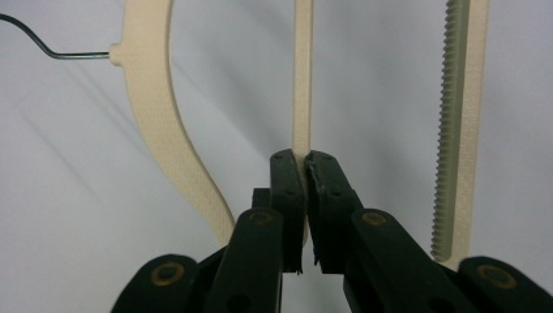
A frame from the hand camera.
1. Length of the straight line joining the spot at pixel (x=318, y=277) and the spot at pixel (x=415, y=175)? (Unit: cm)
8.1 cm
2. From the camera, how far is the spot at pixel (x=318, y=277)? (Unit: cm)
16.7 cm
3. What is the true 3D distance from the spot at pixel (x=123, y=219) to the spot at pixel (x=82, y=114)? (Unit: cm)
7.4 cm
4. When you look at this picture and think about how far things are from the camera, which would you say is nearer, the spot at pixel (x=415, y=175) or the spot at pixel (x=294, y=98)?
the spot at pixel (x=294, y=98)
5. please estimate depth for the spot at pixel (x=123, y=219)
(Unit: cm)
18.1 cm
